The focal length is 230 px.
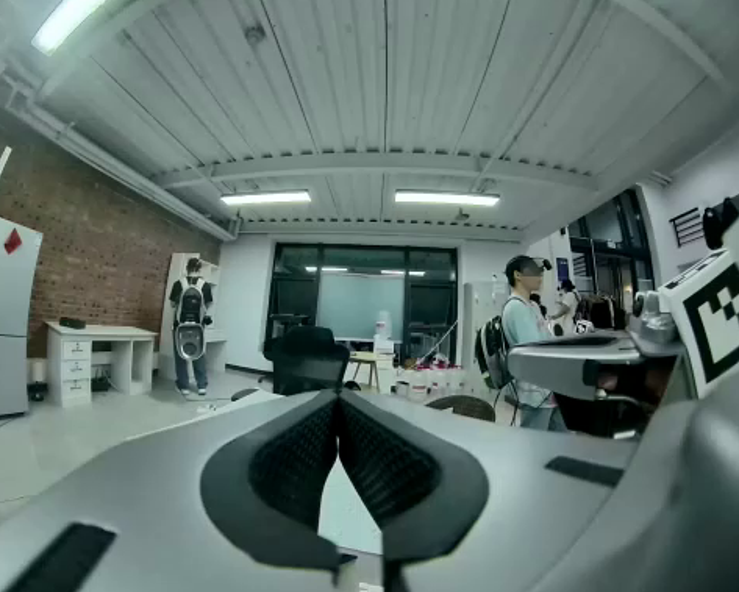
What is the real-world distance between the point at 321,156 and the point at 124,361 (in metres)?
3.269

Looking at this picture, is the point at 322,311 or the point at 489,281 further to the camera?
the point at 322,311

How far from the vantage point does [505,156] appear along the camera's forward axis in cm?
216.6

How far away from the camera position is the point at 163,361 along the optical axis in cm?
267.0

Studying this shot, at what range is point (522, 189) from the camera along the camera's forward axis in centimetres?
270.2

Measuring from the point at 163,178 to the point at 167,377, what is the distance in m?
2.897

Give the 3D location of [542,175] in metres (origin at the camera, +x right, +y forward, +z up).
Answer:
(1.979, 2.191, 1.276)

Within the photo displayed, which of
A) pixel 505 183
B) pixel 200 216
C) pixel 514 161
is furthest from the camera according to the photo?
pixel 200 216

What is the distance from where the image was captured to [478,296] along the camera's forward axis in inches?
140.26

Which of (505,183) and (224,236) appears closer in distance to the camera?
(505,183)

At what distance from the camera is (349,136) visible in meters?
2.029

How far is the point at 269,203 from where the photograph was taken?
344.8cm

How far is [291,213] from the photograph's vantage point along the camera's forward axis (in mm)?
3843

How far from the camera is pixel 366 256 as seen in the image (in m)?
4.487

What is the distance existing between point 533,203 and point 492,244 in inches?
45.62

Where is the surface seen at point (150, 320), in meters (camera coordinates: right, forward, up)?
(-3.136, 2.586, -0.443)

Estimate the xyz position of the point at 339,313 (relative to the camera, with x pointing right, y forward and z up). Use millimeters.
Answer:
(-543, 4353, -324)

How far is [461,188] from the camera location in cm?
286.9

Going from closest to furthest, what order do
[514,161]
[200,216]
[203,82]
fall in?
[203,82]
[514,161]
[200,216]

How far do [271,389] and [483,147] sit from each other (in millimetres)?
4060

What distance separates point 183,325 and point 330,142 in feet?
8.985

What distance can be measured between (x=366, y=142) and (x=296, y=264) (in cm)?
293.8
